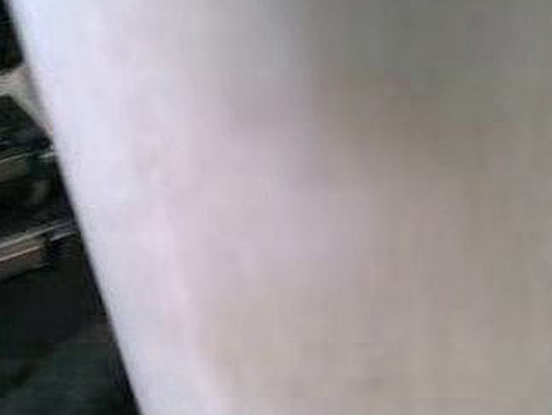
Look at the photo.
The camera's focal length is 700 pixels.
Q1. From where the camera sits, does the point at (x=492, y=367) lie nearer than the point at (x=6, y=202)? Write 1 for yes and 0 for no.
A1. 1

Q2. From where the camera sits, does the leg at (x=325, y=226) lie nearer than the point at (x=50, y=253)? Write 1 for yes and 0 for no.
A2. 1

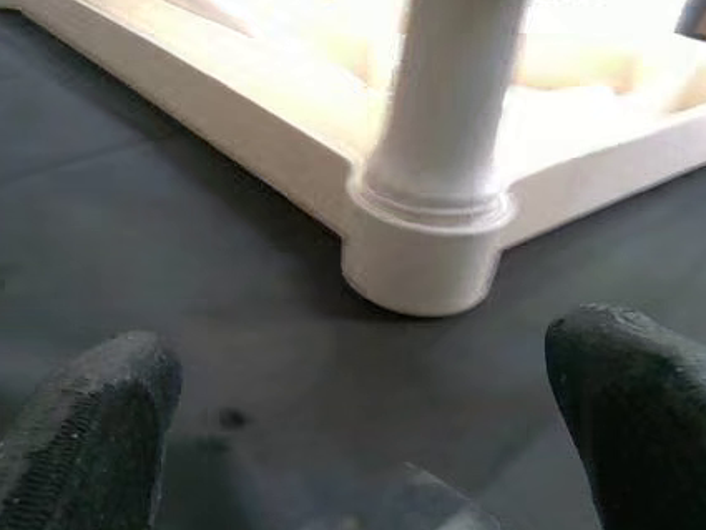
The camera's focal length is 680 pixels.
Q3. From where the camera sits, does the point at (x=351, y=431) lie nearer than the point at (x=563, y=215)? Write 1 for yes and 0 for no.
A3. 1

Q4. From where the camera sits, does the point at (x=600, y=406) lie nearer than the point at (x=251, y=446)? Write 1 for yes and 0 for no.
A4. 1

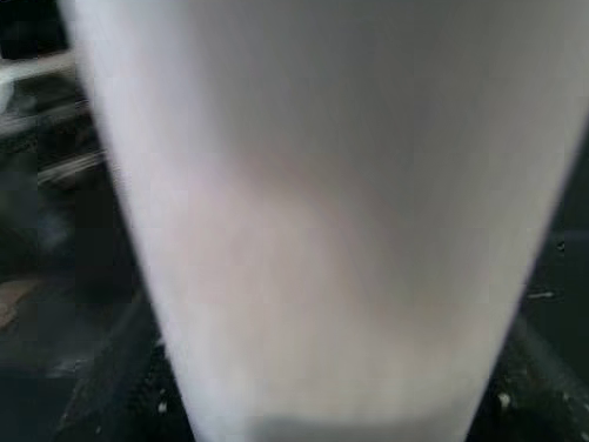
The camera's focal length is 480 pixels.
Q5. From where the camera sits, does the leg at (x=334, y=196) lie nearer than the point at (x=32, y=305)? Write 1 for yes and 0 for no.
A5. 1

